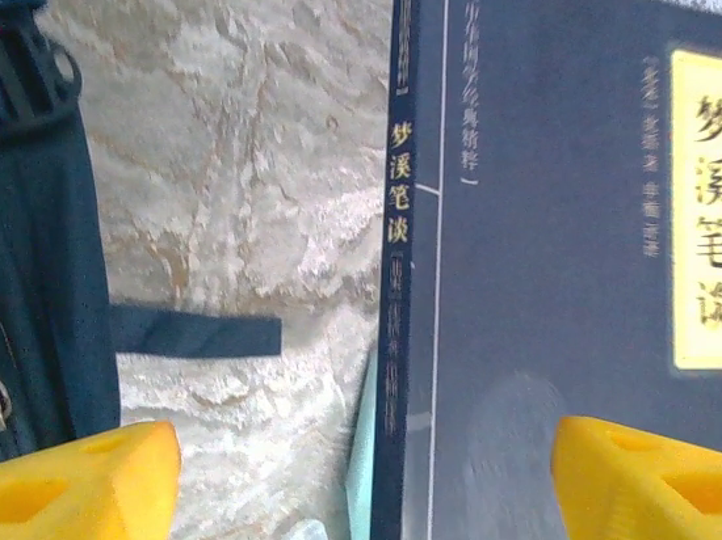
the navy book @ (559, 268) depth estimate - 13.0 cm
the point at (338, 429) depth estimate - 37.5 cm
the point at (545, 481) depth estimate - 12.4 cm
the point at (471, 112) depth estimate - 12.1 cm
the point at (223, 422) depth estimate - 28.9 cm
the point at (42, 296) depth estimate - 15.5 cm
